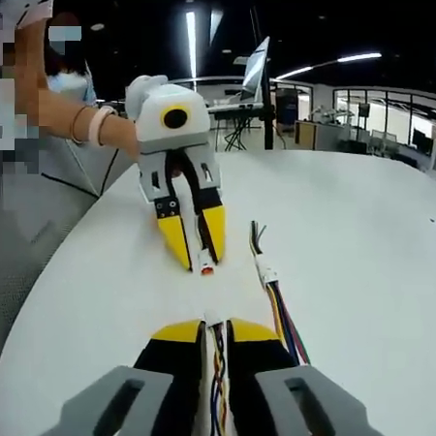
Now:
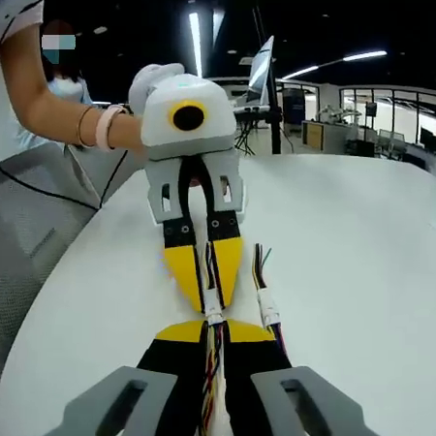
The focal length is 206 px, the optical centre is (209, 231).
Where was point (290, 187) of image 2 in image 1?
[283, 179]
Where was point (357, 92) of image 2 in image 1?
[350, 93]
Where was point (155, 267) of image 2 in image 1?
[159, 246]
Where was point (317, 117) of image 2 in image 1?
[310, 117]
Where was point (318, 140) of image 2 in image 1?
[310, 139]
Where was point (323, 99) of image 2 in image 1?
[316, 99]
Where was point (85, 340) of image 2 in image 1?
[91, 315]
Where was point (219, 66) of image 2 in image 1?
[214, 65]
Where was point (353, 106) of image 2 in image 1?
[346, 106]
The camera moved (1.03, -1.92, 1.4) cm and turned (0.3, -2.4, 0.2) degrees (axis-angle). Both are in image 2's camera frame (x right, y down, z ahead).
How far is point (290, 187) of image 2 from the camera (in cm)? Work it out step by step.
Match in image 1: (283, 179)
Lens distortion: too large to triangulate
Estimated depth ~ 34.9 cm
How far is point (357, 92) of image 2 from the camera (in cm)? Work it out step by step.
Match in image 1: (350, 93)
Lens distortion: too large to triangulate
Estimated depth ~ 389.0 cm
